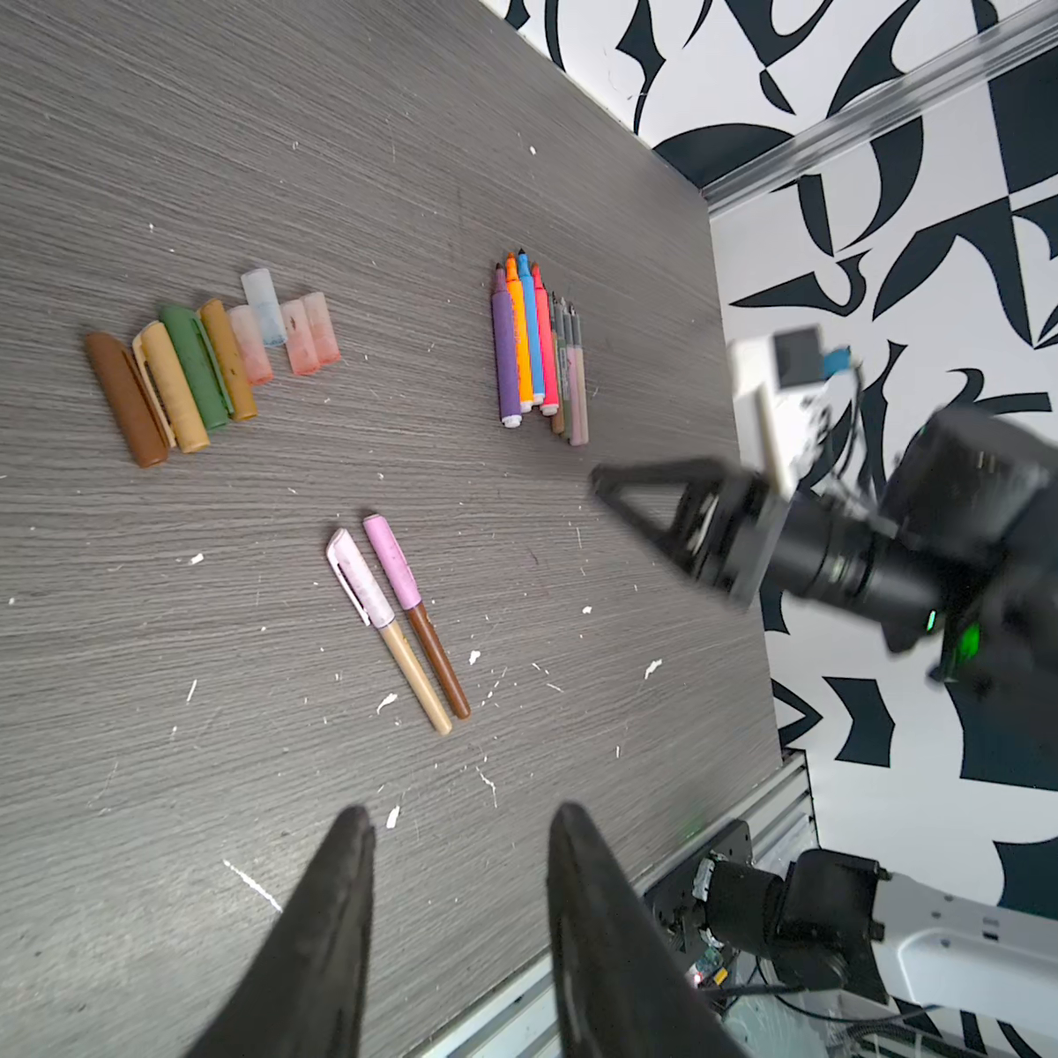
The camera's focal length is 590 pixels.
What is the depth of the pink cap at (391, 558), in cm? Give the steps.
Real size ≈ 5.8 cm
Edge pixels: (371, 516), (415, 606)
Size in pixels = √((415 - 371)² + (606 - 516)²) = 100 px
Depth = focal length · real size / size in pixels = 590 · 5.8 / 100 = 34.2 cm
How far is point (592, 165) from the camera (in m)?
0.61
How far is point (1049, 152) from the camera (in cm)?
62.4
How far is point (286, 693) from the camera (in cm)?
30.9
